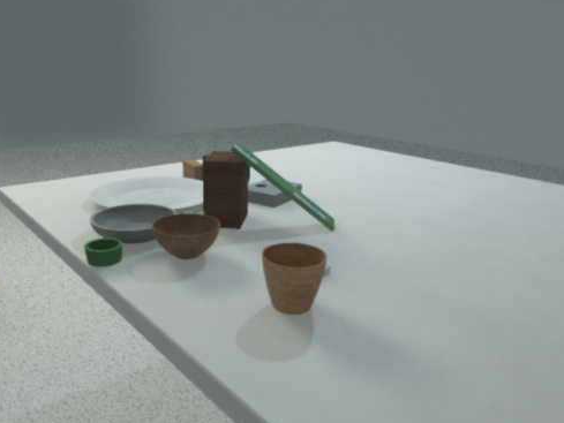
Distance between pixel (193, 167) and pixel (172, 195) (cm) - 11.8 centimetres
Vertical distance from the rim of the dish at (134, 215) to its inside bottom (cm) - 2.5 centimetres
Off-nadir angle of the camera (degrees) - 72 degrees
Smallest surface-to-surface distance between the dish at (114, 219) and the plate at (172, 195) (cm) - 0.8 centimetres
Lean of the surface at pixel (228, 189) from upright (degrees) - 0 degrees
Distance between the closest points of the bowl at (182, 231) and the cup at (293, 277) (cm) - 11.2 centimetres
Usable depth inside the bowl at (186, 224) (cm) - 4.3 centimetres
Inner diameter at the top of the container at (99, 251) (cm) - 4.1 centimetres
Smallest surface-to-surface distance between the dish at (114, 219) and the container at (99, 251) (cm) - 1.3 centimetres
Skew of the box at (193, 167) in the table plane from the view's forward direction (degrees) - 34 degrees
